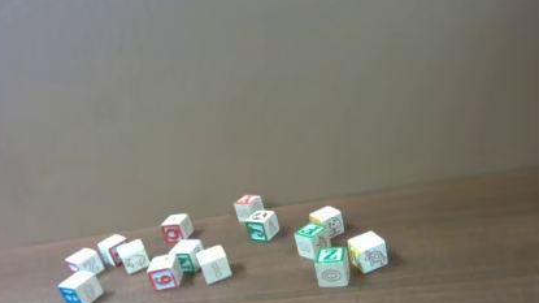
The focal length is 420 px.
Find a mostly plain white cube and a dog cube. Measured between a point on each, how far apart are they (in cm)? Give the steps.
Mostly plain white cube: pixel (213, 262), depth ≈ 47.7 cm
Dog cube: pixel (81, 290), depth ≈ 48.3 cm
Offset across the image ≈ 15.9 cm
Depth offset = 48.3 − 47.7 = 0.6 cm
Total distance = √(offset across the image² + depth offset²) = √(15.9² + 0.6²) = 15.9 cm
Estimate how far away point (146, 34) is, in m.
0.545
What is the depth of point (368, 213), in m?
0.567
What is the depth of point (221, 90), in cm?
57.4
